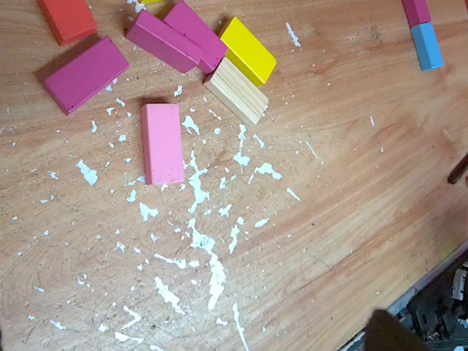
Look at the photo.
### What's the overall length of the magenta block @ <84, 76> (meters)? Just the number.
0.060

### How wide must the gripper open to fit around the magenta block @ <84, 76> (meters)? Just the number.
0.029

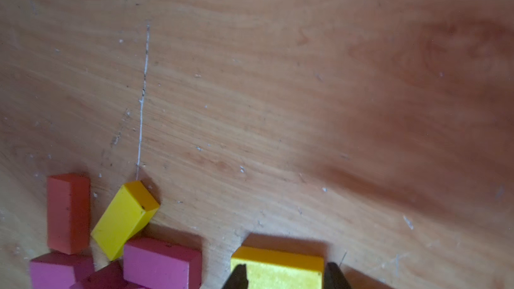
### What's the overall length of the yellow block @ <129, 212> (meters)? Just the number.
0.062

### How wide must the gripper open to fit around the yellow block @ <129, 212> (meters)? Just the number.
0.031

